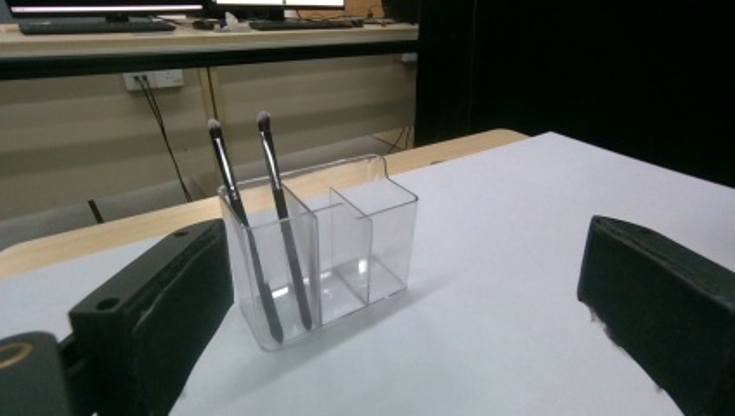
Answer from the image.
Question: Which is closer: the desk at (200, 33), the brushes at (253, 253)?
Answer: brushes

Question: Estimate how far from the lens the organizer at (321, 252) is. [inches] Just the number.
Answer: 9.5

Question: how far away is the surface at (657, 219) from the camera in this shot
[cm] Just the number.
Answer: 42.9

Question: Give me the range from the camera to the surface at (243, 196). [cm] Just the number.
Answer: 25.6

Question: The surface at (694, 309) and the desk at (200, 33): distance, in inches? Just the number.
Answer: 61.0

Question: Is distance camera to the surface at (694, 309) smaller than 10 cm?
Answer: Yes

